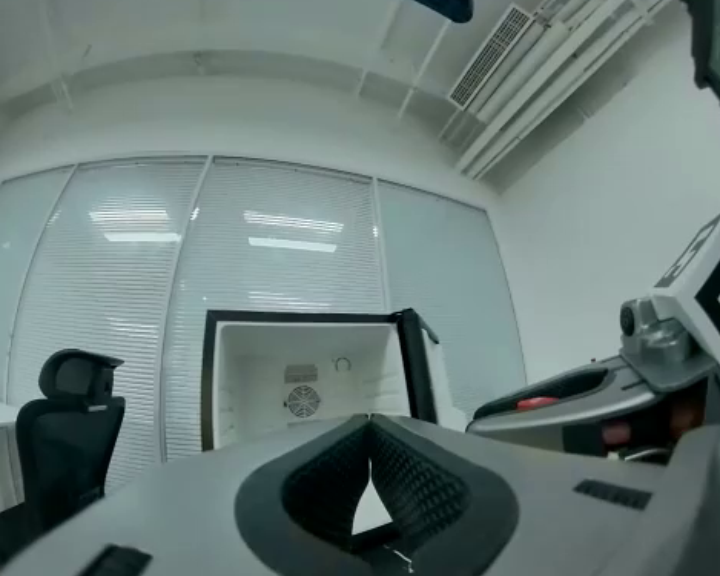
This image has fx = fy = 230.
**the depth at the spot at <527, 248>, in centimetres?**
Approximately 168 centimetres.

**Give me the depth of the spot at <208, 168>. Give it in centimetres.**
Approximately 121 centimetres.

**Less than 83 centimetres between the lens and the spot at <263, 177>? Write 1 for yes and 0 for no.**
0

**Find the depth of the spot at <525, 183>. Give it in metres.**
Approximately 1.72 metres.

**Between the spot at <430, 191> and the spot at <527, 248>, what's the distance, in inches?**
Approximately 37 inches.

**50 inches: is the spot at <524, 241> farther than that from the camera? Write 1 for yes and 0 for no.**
1

